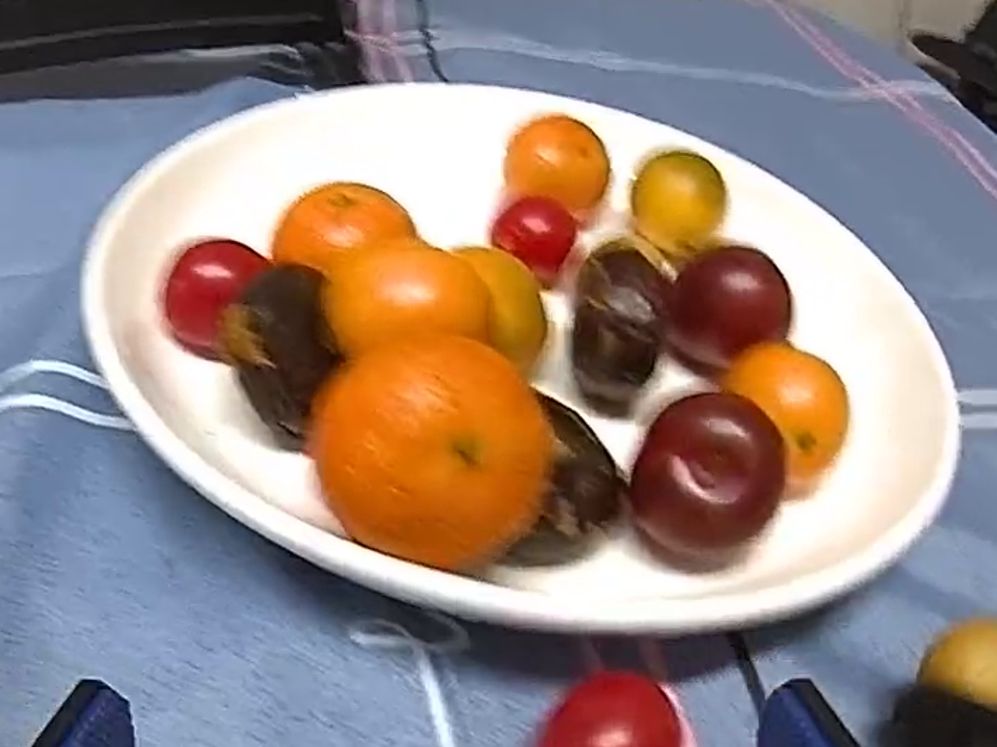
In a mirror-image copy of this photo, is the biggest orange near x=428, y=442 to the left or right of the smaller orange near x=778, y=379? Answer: right
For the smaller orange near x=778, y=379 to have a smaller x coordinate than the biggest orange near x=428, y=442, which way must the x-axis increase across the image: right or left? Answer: left
